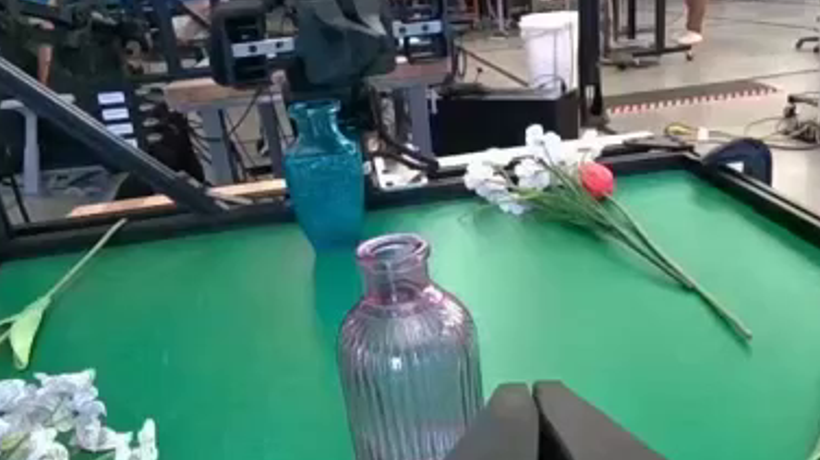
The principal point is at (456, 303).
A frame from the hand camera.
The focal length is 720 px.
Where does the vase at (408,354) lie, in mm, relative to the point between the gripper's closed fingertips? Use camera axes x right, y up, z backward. (-26, -3, -159)
